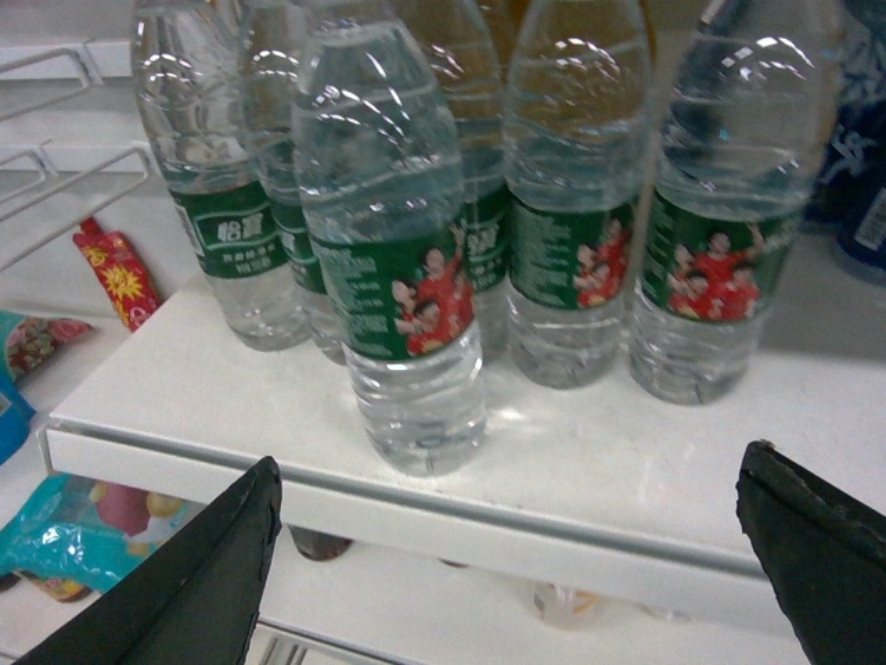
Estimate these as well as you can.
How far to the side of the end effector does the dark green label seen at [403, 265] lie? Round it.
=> 3 cm left.
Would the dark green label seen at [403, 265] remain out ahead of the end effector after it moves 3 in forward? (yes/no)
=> yes
